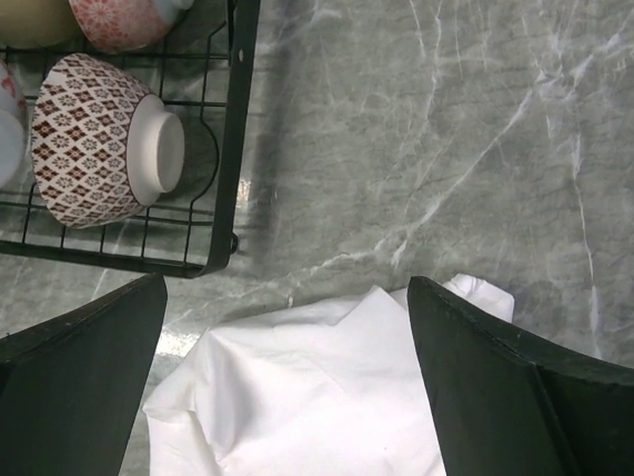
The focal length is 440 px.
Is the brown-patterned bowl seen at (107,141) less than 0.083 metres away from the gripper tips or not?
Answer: no
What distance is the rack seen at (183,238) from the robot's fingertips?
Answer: 0.229 metres
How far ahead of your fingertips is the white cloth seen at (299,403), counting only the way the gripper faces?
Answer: 0.031 metres
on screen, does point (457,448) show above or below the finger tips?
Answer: below
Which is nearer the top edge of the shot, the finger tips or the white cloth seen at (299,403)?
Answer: the finger tips
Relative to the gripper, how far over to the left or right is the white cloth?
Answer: right: 0.005 metres
